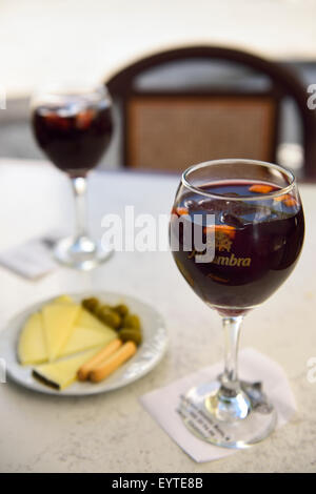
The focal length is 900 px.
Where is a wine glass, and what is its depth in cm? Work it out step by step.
Position in the image: (235, 276)
Opposite edges: (229, 447), (239, 161)
Apparent span = √((239 - 229)² + (447 - 161)²) = 286 px
True span ≈ 18.9 cm
Depth = focal length × true span / apparent span = 900 × 18.9 / 286 = 59.5 cm
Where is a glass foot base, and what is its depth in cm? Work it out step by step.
Position in the image: (217, 413)
Opposite edges: (178, 409), (275, 420)
Apparent span = √((275 - 178)² + (420 - 409)²) = 98 px
True span ≈ 6.8 cm
Depth = focal length × true span / apparent span = 900 × 6.8 / 98 = 62.4 cm
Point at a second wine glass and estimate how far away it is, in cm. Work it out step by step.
Position in the image: (74, 153)
Opposite edges: (67, 84), (84, 269)
Apparent span = √((84 - 67)² + (269 - 84)²) = 186 px
True span ≈ 17.7 cm
Depth = focal length × true span / apparent span = 900 × 17.7 / 186 = 85.6 cm
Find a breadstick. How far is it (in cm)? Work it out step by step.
Position in the image: (113, 362)
Opposite edges: (91, 379), (135, 345)
Apparent span = √((135 - 91)² + (379 - 345)²) = 56 px
True span ≈ 4.1 cm
Depth = focal length × true span / apparent span = 900 × 4.1 / 56 = 65.9 cm
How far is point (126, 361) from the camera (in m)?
0.67
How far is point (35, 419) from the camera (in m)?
0.63
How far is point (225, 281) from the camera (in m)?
0.59
